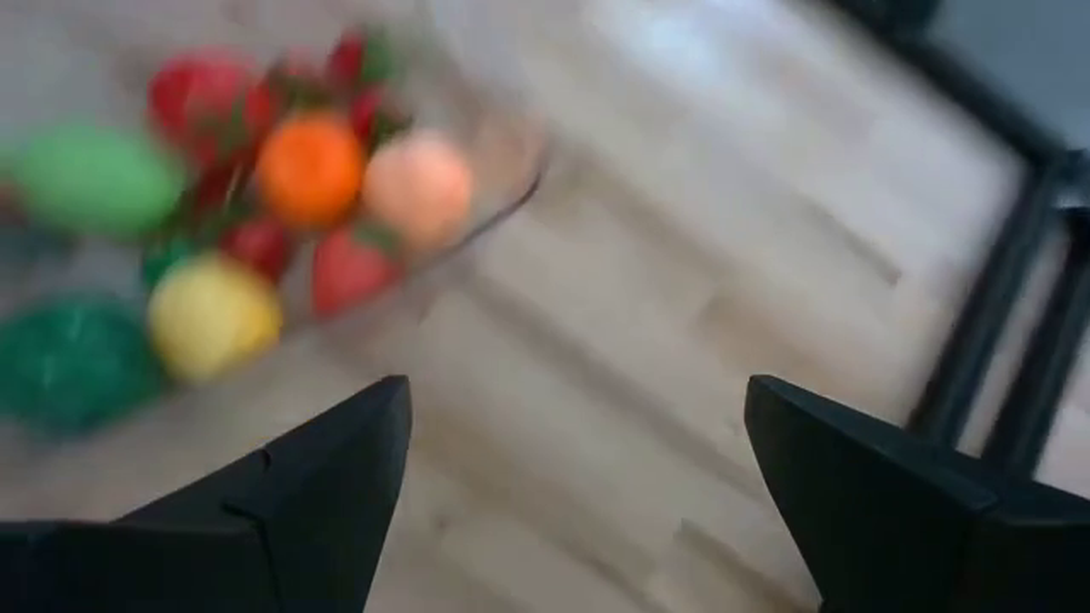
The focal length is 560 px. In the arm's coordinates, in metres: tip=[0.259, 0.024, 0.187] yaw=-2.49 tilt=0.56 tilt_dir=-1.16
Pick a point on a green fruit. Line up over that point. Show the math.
Green fruit: at (96, 177)
Going straight down, the gripper lands at: (509, 406)
Offset right in the image ≈ -0.193 m
Offset up in the image ≈ 0.100 m
Image right, in the arm's axes = (cos(yaw), sin(yaw)) = (cos(-2.49), sin(-2.49)) = (-0.795, -0.606)
Image up, in the arm's axes = (-sin(yaw), cos(yaw)) = (0.606, -0.795)
Move = offset right * image right + offset up * image up = -0.193 * (-0.795, -0.606) + 0.100 * (0.606, -0.795) = (0.214, 0.037) m
Target = tip + move = (0.259, 0.024) + (0.214, 0.037) = (0.473, 0.061) m
Distance to move = sqrt(0.214^2 + 0.037^2) = 0.217 m
Lined up before moving (within 0.02 m)? 0.217 >= 0.02, so no
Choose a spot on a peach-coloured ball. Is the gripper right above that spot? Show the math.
Peach-coloured ball: at (418, 184)
Going straight down, the gripper lands at: (509, 406)
Offset right in the image ≈ -0.050 m
Offset up in the image ≈ 0.105 m
Image right, in the arm's axes = (cos(yaw), sin(yaw)) = (cos(-2.49), sin(-2.49)) = (-0.795, -0.606)
Image up, in the arm's axes = (-sin(yaw), cos(yaw)) = (0.606, -0.795)
Move = offset right * image right + offset up * image up = -0.050 * (-0.795, -0.606) + 0.105 * (0.606, -0.795) = (0.103, -0.053) m
Target = tip + move = (0.259, 0.024) + (0.103, -0.053) = (0.362, -0.029) m
Distance to move = sqrt(0.103^2 + (-0.053)^2) = 0.116 m
Lined up (within 0.02 m)? 0.116 >= 0.02, so no
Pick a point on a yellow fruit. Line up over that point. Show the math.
Yellow fruit: at (213, 312)
Going straight down, the gripper lands at: (509, 406)
Offset right in the image ≈ -0.134 m
Offset up in the image ≈ 0.039 m
Image right, in the arm's axes = (cos(yaw), sin(yaw)) = (cos(-2.49), sin(-2.49)) = (-0.795, -0.606)
Image up, in the arm's axes = (-sin(yaw), cos(yaw)) = (0.606, -0.795)
Move = offset right * image right + offset up * image up = -0.134 * (-0.795, -0.606) + 0.039 * (0.606, -0.795) = (0.130, 0.050) m
Target = tip + move = (0.259, 0.024) + (0.130, 0.050) = (0.389, 0.074) m
Distance to move = sqrt(0.130^2 + 0.050^2) = 0.139 m
Lined up before moving (within 0.02 m)? 0.139 >= 0.02, so no
